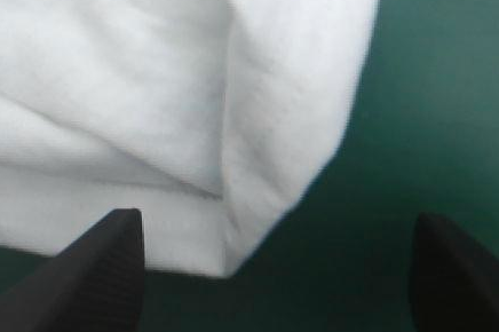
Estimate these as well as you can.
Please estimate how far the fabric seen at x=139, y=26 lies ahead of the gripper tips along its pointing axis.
approximately 2.3 centimetres
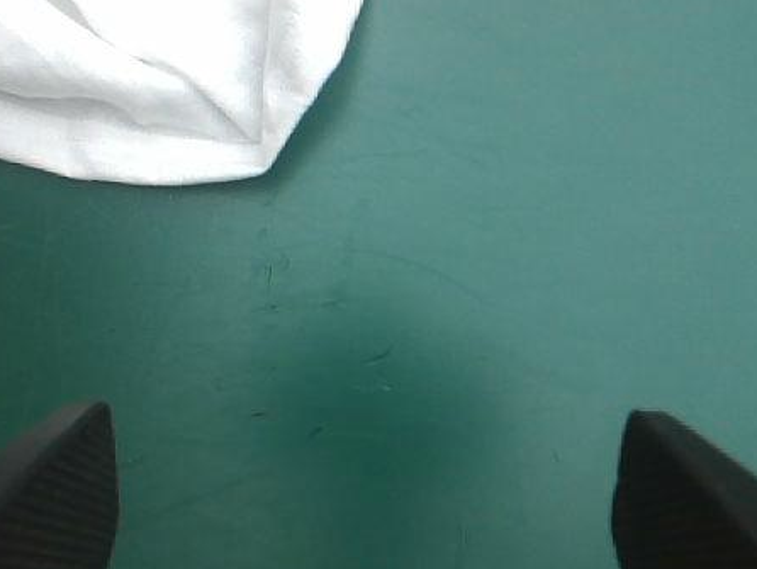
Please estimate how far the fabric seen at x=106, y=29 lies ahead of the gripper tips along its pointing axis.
approximately 17.8 centimetres
